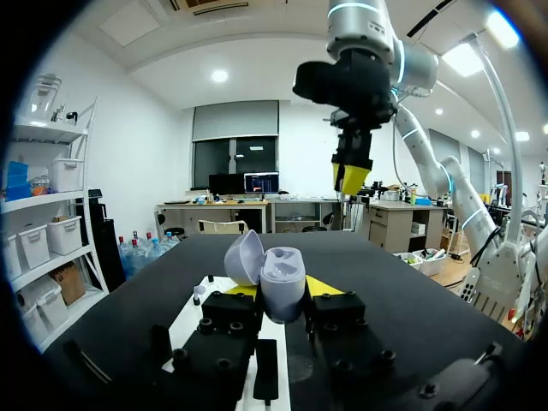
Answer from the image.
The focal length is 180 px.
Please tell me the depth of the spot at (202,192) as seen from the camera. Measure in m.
2.782 m
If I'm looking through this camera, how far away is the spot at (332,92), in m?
0.155 m
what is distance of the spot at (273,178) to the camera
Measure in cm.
247.6 cm
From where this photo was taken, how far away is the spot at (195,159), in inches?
111.7 in
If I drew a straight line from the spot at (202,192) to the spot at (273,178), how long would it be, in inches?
49.2 in
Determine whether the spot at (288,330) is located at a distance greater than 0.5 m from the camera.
nope
